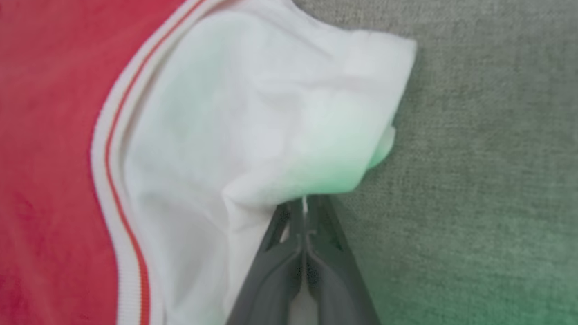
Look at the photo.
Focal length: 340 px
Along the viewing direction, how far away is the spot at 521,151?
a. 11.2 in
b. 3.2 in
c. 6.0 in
b.
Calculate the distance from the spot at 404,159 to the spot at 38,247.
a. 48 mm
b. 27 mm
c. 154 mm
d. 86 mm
c.
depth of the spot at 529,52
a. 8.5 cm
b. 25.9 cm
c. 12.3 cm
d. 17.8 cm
a.
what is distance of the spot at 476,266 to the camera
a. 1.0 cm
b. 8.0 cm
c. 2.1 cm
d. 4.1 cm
b.
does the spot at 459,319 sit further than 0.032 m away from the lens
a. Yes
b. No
a.
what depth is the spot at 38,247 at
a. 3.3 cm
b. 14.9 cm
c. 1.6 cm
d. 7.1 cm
b.
